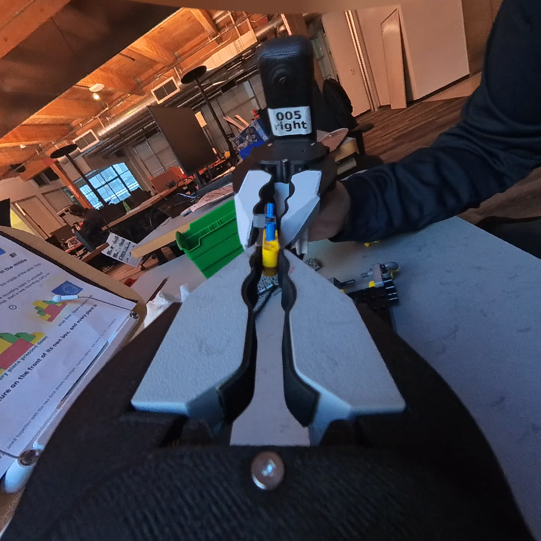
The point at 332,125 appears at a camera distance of 1940 mm.
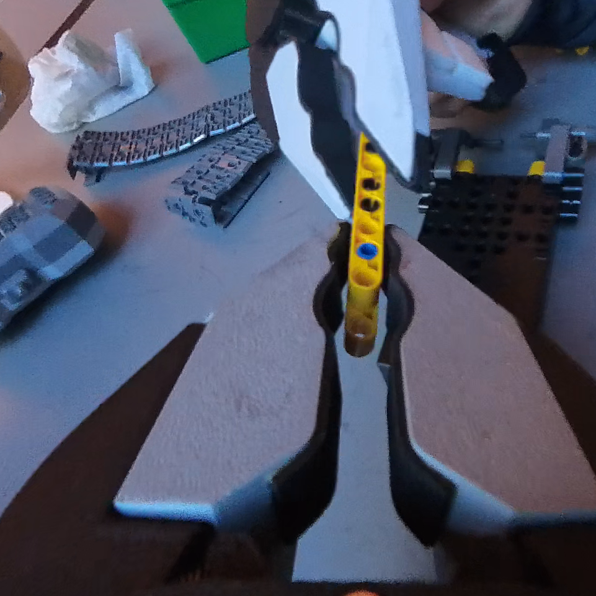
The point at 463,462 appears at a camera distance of 68 mm.
